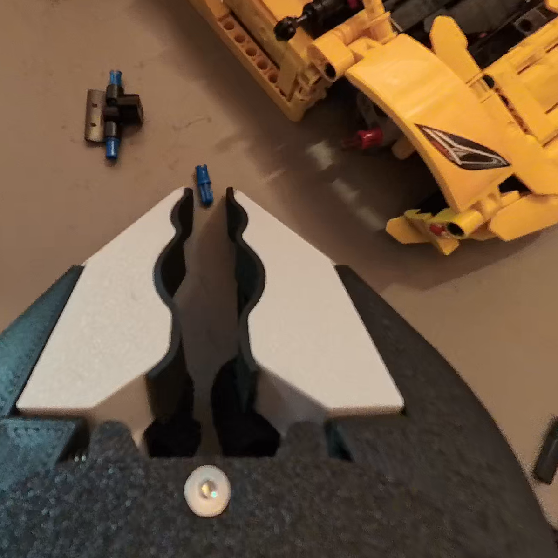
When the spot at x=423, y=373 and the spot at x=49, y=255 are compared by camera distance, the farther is the spot at x=49, y=255.
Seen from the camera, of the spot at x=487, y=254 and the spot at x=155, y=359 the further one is the spot at x=487, y=254.
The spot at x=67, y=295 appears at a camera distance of 80 mm.
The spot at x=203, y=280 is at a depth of 145 mm.
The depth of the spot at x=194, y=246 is 146 mm.
